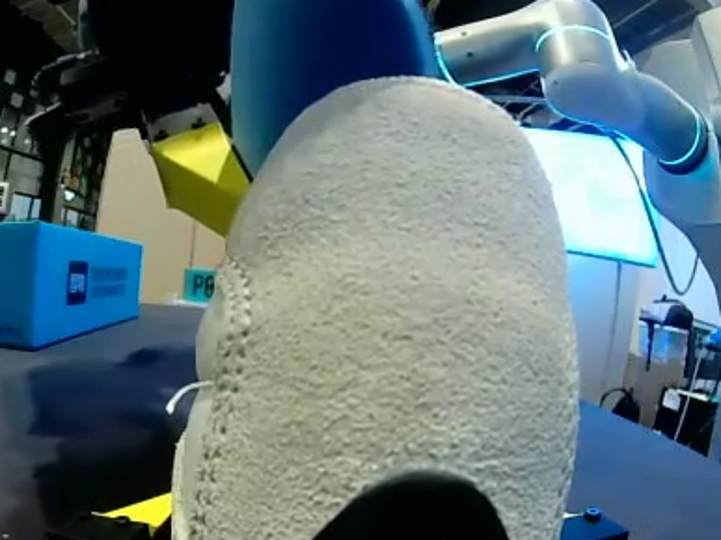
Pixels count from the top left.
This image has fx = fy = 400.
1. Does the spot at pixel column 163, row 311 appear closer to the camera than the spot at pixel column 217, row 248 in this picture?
yes
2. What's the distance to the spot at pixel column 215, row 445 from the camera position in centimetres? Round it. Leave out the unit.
6
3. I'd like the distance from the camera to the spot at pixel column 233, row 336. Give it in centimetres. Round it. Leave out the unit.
6
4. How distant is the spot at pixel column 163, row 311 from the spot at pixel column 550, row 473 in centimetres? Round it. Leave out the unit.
85
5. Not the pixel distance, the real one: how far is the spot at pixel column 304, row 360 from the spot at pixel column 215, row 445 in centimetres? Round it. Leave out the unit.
2
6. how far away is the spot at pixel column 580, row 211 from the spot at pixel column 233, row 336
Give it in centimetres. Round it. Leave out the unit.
201
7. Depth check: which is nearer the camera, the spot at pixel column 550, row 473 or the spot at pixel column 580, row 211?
spot at pixel column 550, row 473
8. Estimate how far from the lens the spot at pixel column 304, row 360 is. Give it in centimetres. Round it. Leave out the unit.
6
